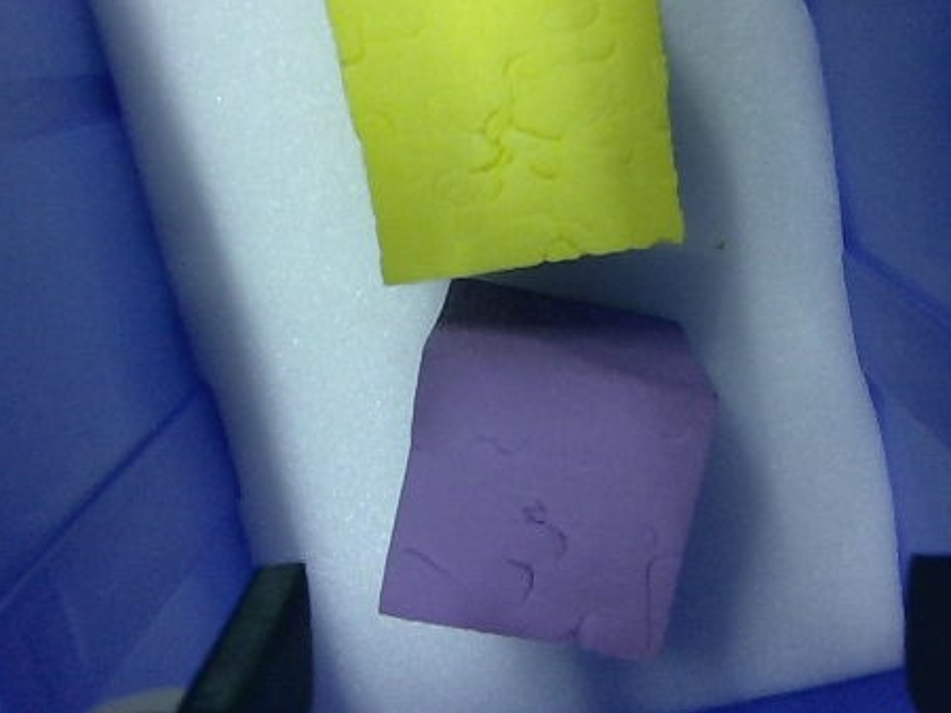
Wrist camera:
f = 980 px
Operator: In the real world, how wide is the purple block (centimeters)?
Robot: 5.9 cm
